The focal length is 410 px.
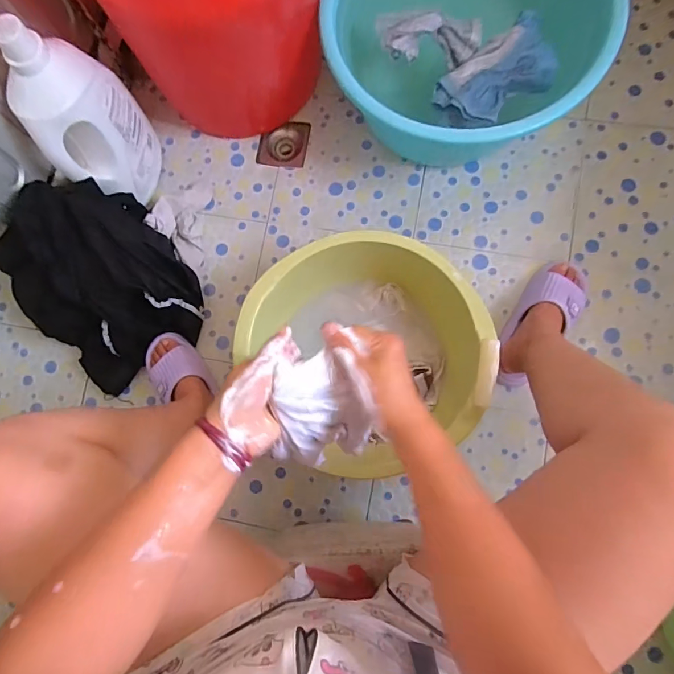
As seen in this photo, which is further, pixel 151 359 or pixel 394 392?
pixel 151 359

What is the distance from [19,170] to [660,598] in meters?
1.015

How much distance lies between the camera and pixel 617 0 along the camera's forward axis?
0.650 metres

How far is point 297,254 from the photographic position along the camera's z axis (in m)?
0.661

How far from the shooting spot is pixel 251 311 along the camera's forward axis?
64.9cm

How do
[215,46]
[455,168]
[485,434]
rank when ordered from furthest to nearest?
[455,168] → [485,434] → [215,46]

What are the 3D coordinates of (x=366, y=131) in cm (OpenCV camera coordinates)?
(5.6, -41.6, 88.3)

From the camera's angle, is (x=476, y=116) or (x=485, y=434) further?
(x=485, y=434)

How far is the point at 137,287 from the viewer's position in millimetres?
746

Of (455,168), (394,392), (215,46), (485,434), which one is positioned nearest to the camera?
(394,392)

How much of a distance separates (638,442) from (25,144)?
0.954 meters

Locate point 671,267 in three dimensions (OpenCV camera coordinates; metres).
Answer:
(0.606, -0.122, 0.796)

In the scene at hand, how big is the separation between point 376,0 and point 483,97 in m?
0.285

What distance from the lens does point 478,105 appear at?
70.4 centimetres

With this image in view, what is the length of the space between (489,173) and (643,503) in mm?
678

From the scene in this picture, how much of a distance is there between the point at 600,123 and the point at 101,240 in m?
0.951

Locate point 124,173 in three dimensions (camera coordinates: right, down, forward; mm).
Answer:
(-398, -301, 775)

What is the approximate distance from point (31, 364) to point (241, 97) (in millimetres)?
672

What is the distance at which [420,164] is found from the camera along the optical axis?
862 mm

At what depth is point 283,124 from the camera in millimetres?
896

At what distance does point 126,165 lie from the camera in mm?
770

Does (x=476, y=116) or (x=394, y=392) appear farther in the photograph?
(x=476, y=116)

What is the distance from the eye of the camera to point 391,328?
789mm
